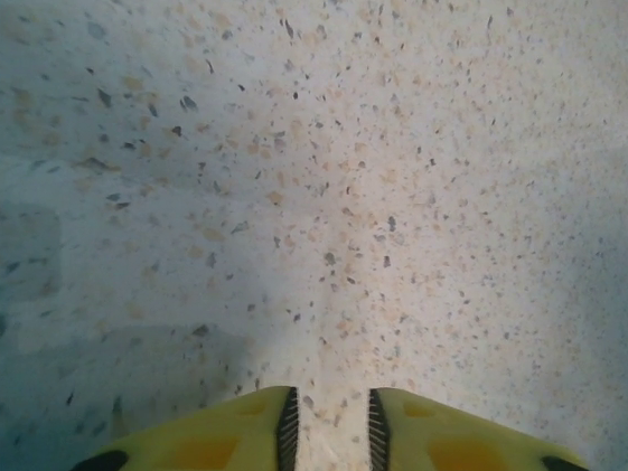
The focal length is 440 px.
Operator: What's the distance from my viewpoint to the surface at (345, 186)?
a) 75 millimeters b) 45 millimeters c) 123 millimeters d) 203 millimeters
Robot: c
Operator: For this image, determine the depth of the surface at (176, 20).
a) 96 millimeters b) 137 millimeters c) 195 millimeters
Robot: a
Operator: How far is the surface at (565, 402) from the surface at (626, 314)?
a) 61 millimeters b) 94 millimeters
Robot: b
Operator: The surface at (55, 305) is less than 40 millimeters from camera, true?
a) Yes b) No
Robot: b
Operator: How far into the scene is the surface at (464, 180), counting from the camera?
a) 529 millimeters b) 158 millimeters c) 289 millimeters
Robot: b
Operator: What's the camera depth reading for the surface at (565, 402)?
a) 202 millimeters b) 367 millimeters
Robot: a
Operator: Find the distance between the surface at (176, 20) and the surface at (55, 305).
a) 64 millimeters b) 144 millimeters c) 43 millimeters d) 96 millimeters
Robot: a
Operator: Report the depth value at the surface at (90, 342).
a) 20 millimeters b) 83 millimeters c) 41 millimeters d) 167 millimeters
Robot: b
